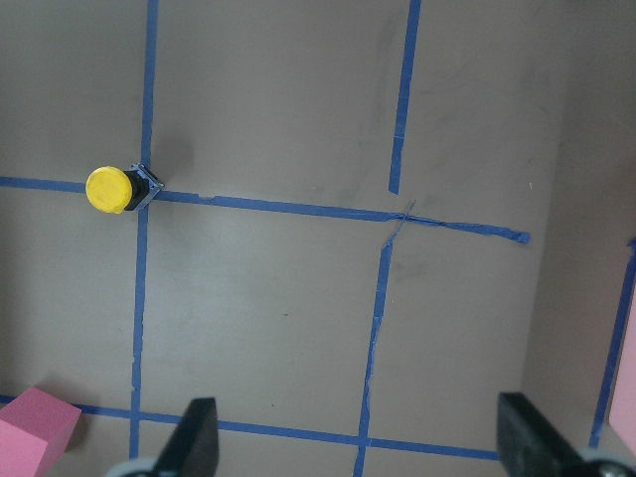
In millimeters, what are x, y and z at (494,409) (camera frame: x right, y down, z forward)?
(179, 174, 472)

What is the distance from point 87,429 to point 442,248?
0.424m

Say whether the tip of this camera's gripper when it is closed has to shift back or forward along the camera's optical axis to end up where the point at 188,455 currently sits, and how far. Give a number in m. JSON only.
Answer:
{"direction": "back", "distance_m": 0.046}

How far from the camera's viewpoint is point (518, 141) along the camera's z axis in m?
0.429

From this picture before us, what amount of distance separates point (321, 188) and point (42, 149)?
27.9 centimetres

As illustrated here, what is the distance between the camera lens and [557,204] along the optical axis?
43.6 centimetres

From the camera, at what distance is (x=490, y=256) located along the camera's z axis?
44.8 centimetres

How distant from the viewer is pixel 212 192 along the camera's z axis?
452mm

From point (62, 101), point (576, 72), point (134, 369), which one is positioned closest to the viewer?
point (576, 72)

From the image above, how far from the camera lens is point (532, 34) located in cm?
41.4

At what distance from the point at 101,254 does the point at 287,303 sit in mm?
195

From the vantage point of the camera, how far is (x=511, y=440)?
0.442 feet

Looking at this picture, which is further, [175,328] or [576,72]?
[175,328]

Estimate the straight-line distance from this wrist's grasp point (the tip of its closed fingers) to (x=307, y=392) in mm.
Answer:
335

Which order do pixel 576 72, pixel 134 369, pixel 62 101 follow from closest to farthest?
1. pixel 576 72
2. pixel 62 101
3. pixel 134 369

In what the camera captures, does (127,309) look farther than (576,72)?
Yes

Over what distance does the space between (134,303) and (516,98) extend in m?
0.422

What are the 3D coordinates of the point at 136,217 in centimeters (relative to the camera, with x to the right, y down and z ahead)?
(-18.2, -2.3, 46.0)

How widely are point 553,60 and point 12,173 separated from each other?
529 millimetres

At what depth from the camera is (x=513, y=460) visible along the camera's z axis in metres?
0.134

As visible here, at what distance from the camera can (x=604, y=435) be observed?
0.470 m

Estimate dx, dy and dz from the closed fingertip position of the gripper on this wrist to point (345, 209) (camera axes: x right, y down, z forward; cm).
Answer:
(1.3, -8.8, 28.7)

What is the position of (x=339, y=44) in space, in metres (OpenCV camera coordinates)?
(0.018, -0.180, 0.424)

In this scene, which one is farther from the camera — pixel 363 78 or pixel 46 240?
pixel 46 240

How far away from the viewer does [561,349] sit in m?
0.458

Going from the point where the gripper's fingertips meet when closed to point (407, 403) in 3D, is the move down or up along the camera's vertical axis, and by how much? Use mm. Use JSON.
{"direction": "down", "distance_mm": 111}

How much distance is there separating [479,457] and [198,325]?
1.060 ft
